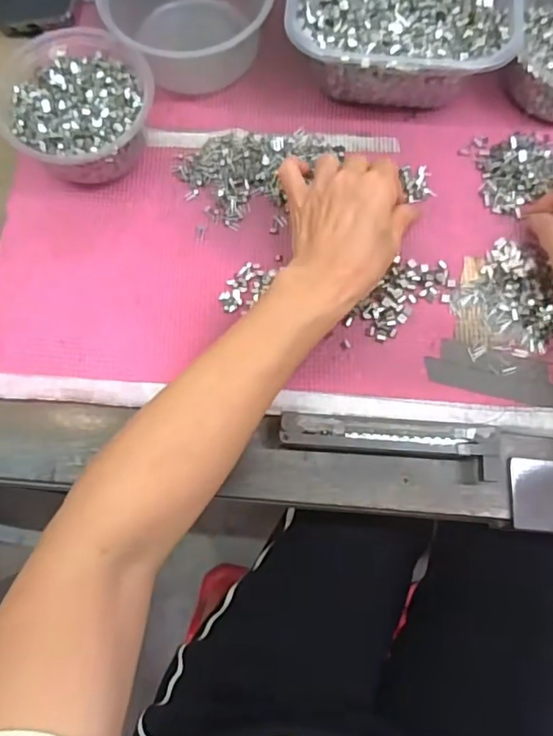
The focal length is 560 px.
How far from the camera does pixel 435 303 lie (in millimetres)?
423

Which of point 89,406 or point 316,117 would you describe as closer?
point 89,406

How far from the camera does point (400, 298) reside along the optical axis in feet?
1.39

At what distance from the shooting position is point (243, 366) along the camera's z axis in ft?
1.09

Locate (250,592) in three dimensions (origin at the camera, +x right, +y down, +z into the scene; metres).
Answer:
(-0.025, 0.220, 0.547)

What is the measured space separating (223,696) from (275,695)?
4.6 cm

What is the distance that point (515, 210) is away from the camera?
0.44 meters

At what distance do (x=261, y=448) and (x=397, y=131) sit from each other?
0.29m

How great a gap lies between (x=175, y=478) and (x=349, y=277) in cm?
16.7

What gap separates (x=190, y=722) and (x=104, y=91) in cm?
52.1

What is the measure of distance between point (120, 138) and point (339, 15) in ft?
0.65

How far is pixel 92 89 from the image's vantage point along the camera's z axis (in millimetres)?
432

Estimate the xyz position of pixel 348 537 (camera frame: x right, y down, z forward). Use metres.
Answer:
(0.075, 0.176, 0.577)

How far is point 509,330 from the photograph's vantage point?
0.41m

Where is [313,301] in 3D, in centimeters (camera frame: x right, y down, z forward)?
(2.4, -4.2, 35.3)

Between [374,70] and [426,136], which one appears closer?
[374,70]

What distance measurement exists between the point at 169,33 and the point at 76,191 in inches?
6.63

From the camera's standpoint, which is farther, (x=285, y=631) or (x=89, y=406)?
(x=285, y=631)

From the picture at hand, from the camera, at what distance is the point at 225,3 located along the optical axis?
0.49 meters

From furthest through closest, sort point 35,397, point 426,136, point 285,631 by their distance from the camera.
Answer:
point 285,631 > point 426,136 > point 35,397

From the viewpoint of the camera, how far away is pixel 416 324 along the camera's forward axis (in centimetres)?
41.9

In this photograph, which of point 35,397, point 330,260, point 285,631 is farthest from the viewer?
point 285,631

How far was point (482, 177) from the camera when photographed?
1.473 ft
